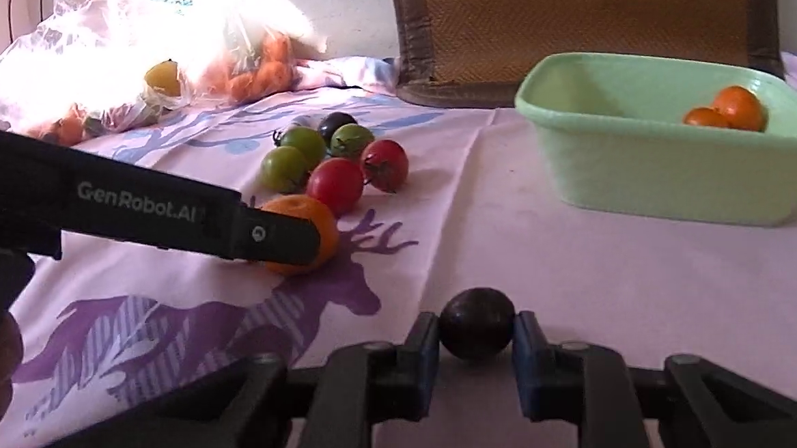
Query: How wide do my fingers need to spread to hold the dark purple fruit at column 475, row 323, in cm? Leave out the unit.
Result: 2.3
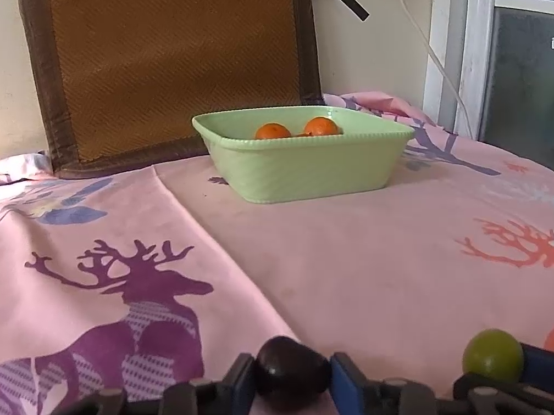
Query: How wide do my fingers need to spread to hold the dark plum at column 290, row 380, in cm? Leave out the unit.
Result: 2.8
